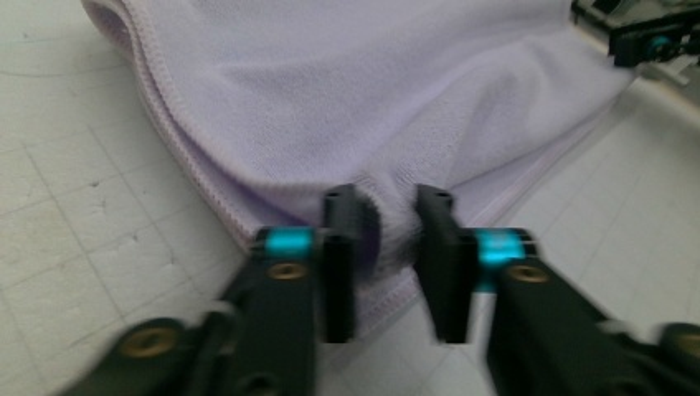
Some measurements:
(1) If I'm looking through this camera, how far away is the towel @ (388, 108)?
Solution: Approximately 174mm.
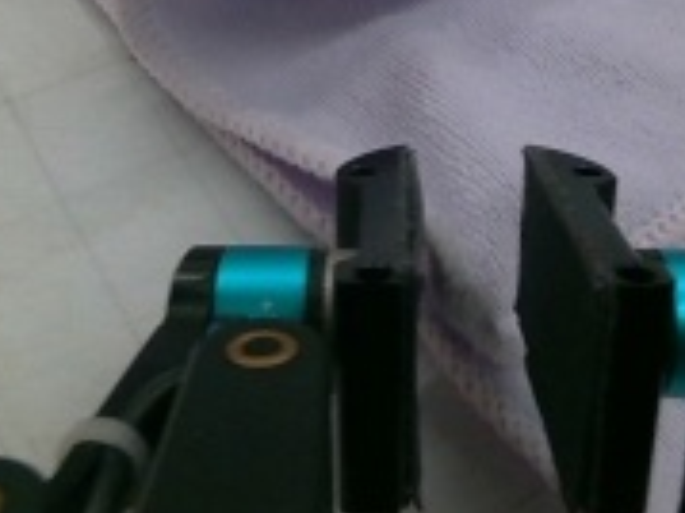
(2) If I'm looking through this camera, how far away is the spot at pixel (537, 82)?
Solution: Approximately 142mm.
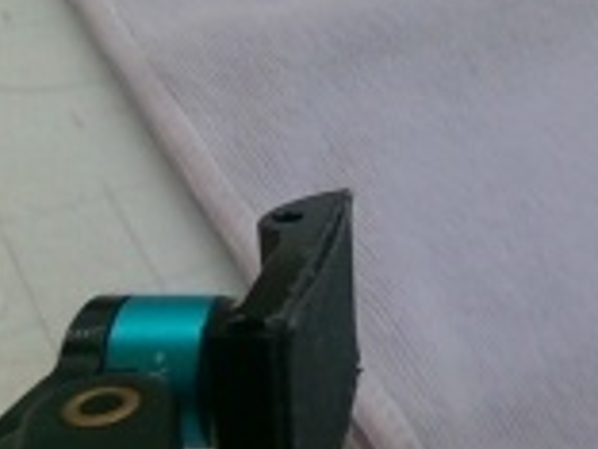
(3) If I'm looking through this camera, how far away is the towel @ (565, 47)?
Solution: Approximately 223mm.
